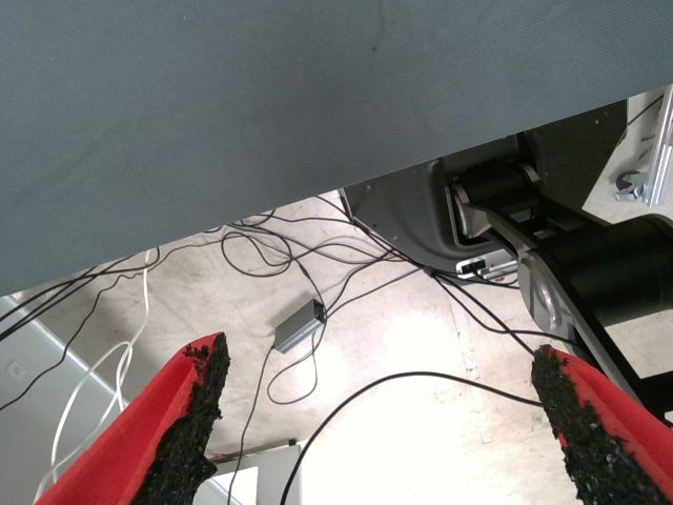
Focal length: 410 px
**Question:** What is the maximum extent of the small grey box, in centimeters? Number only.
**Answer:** 24

